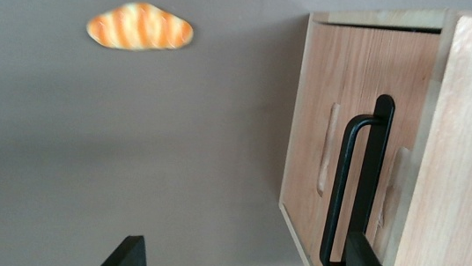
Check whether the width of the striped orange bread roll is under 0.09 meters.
yep
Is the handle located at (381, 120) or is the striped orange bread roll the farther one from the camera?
the striped orange bread roll
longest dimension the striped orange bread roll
0.136 meters
